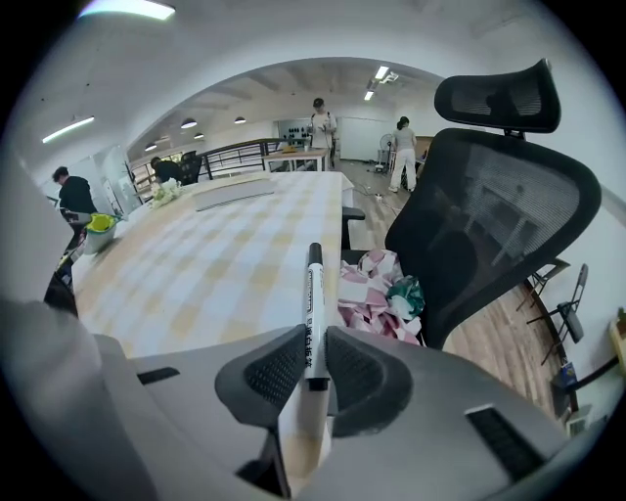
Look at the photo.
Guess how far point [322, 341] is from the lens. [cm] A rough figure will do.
11 cm

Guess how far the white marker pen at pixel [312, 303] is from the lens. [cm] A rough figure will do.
13 cm

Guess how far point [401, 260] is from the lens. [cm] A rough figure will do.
53 cm

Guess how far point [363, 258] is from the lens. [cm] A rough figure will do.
57 cm

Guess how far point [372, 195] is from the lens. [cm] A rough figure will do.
265 cm

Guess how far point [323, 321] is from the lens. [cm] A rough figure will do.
11 cm

